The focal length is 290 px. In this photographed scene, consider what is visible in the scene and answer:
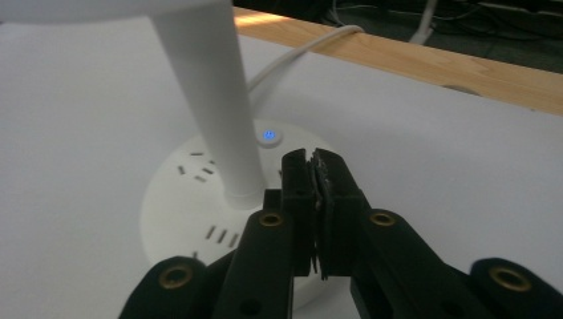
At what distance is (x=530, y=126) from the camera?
214 millimetres

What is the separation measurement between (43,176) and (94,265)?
3.69 inches

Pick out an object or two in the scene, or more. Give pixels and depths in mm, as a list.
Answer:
- blue-lit button (268,136): 177 mm
- stem (213,100): 96 mm

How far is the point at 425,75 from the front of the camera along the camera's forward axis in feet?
0.963

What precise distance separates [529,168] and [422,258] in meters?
0.192

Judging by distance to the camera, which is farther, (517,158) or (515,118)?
(515,118)

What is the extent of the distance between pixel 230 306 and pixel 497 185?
0.656 feet

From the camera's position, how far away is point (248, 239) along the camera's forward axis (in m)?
0.062

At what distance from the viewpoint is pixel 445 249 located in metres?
0.159

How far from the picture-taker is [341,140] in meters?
0.215

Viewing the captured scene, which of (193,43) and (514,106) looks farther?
(514,106)

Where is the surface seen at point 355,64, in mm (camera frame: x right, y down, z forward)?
(71, -90, 275)

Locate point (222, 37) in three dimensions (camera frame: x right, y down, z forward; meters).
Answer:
(-0.017, -0.035, 0.083)

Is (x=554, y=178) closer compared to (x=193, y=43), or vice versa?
(x=193, y=43)

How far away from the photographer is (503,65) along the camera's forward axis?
29.8cm

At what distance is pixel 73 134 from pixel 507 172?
32.4 centimetres

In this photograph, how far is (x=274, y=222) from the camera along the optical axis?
68mm

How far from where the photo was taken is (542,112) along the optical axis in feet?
0.735
